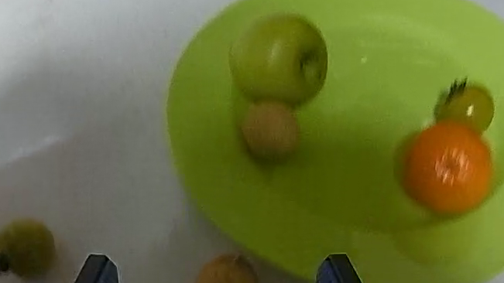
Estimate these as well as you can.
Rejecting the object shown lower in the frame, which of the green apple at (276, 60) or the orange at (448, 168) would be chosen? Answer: the green apple
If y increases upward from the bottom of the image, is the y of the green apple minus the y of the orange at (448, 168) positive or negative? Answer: positive
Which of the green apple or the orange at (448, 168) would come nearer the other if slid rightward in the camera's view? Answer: the green apple
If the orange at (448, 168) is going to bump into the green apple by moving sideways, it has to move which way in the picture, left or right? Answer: left
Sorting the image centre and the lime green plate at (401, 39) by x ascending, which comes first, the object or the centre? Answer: the centre
